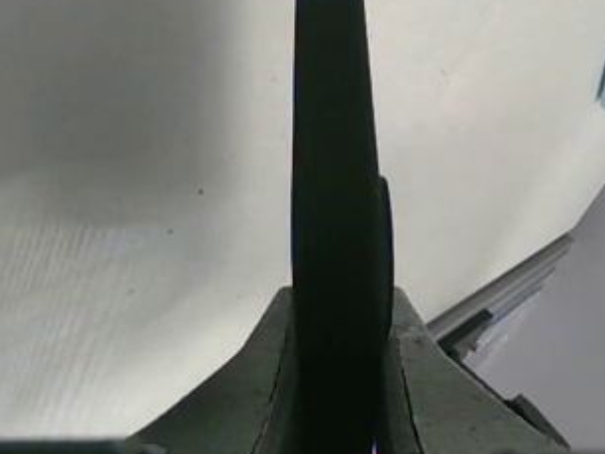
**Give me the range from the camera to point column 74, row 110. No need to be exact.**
approximately 0.16 metres

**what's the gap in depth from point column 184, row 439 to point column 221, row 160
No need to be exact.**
approximately 0.14 metres

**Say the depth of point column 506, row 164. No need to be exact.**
approximately 0.43 metres

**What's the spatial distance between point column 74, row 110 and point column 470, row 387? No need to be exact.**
approximately 0.10 metres

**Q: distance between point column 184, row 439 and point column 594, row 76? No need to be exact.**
approximately 0.43 metres

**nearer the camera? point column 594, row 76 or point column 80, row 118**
point column 80, row 118

